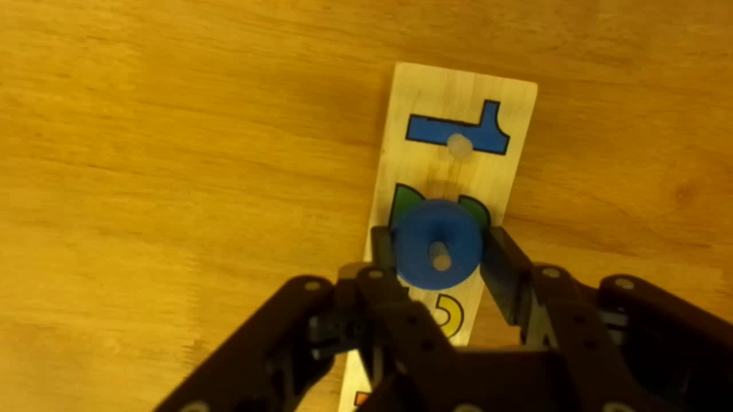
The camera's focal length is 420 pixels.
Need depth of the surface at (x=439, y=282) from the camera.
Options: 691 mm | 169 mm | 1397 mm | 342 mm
169 mm
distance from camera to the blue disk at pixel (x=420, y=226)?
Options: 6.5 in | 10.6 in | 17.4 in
6.5 in
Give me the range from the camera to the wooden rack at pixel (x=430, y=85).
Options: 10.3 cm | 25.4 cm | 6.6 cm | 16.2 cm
16.2 cm
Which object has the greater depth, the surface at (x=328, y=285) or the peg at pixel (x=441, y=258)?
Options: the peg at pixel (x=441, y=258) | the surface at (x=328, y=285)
the peg at pixel (x=441, y=258)
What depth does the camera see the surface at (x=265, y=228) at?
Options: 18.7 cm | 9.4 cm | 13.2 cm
18.7 cm
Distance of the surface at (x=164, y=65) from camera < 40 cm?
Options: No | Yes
Yes
